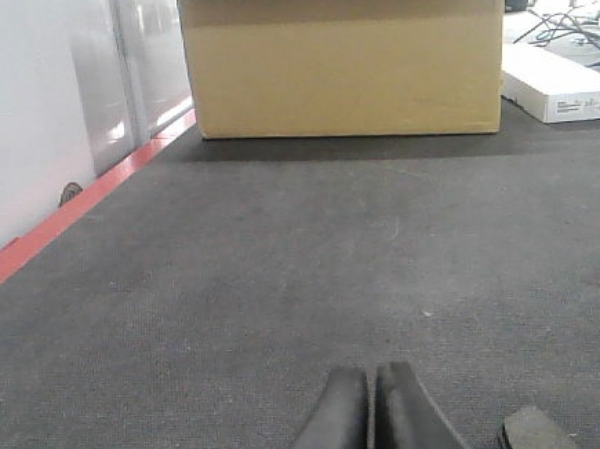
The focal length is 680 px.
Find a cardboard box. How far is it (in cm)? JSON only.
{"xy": [356, 46], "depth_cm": 98.0}
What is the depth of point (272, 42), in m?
0.989
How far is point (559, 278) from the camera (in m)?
0.559
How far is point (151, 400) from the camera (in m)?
0.430
